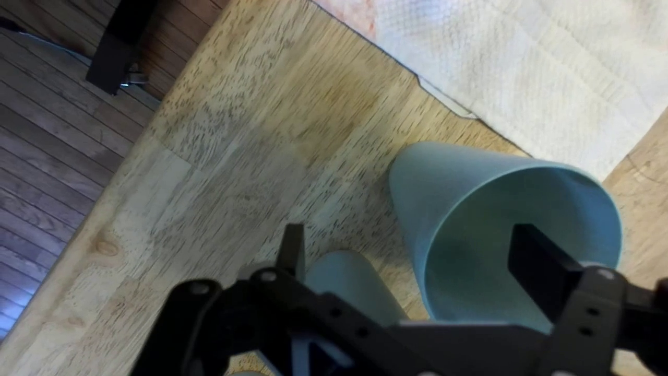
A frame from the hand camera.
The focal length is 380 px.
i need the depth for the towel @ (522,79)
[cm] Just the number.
26.3
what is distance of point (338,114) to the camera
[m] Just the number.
0.259
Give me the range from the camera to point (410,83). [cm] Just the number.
25.8
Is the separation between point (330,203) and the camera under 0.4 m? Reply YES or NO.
YES
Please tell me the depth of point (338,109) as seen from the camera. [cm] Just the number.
25.8
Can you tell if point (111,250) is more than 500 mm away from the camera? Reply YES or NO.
NO
